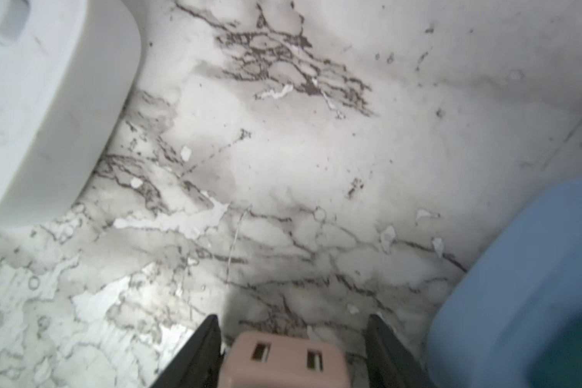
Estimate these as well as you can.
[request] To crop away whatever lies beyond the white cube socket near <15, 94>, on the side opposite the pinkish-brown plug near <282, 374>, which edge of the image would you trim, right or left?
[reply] left
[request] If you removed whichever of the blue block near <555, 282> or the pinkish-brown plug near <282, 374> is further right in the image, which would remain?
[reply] the pinkish-brown plug
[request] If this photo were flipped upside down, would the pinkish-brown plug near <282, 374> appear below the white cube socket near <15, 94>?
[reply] no
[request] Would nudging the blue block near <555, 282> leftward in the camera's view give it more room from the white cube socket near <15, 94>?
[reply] no
